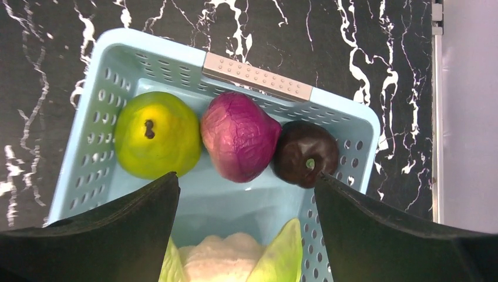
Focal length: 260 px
approach-axis distance from fingertips to the blue basket at [94, 100] (metres): 0.044
